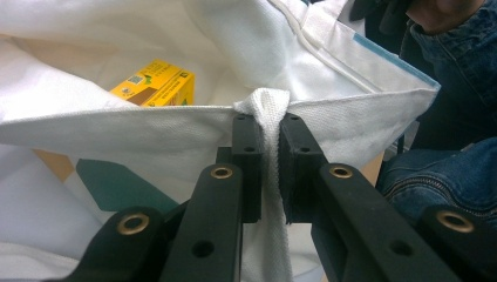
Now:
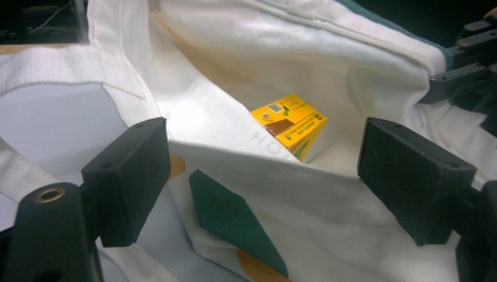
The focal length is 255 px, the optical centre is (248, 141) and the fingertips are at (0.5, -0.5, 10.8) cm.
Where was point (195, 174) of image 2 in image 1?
[79, 165]
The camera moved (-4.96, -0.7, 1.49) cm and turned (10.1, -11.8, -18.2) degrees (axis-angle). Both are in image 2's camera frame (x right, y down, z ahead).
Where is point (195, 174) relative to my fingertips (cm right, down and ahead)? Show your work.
Match in image 1: (79, 165)
Lens distortion: small
With the camera's turn undone = (79, 165) rotated by (-10.1, 11.8, 18.2) degrees = (138, 164)
Shift in x = 138 - 195 = -57 px
Pixels from centre = 138 - 248 = -110 px
Depth = (focal length × move right - pixels from centre × move ahead) / shift = (255 × (-4.96) - (-110) × 1.49) / (-57) = (-1264.8 - (-163.9)) / (-57) = -1100.9 / (-57) = 19.3 cm
Right of the camera = (x - centre x) × depth / focal length = (195 - 248) × 19.3 / 255 = -4.0 cm
Down from the camera = (y - centre y) × depth / focal length = (174 - 141) × 19.3 / 255 = 2.5 cm
Offset = (right, down, depth) - fingertips = (-4.0, 2.5, 19.3) - (0.5, -0.5, 10.8) = (-4.5, 3.0, 8.5) cm
Between the fingers? no
